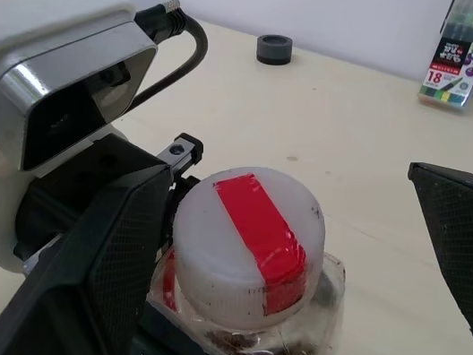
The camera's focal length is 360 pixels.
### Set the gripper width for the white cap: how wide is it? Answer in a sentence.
The span of the white cap from edge to edge is 3.8 cm.

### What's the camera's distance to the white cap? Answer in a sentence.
Measured from the camera, the white cap is 9.2 cm away.

